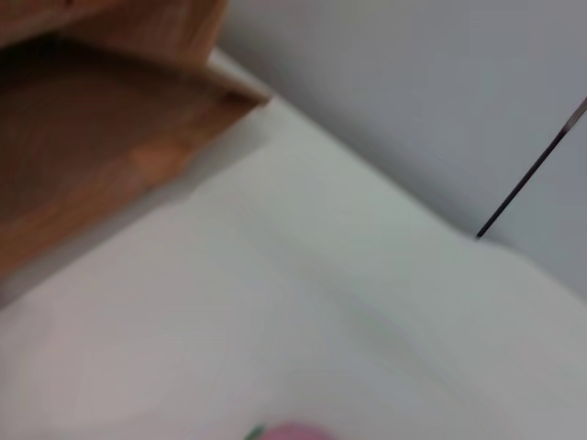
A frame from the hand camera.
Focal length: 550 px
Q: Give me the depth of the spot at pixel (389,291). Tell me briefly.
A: Somewhere near 38.9 cm.
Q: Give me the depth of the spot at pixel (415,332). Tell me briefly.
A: Somewhere near 37.3 cm.
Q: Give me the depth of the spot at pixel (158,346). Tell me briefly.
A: Somewhere near 32.5 cm.
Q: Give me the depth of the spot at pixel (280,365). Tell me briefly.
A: Somewhere near 33.4 cm.
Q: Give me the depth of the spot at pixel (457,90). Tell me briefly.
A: Somewhere near 40.0 cm.
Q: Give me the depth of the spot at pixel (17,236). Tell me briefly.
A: Somewhere near 32.9 cm.
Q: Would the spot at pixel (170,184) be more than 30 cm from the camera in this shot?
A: yep
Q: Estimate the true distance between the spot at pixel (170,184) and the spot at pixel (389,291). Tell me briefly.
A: That's roughly 17.6 cm.
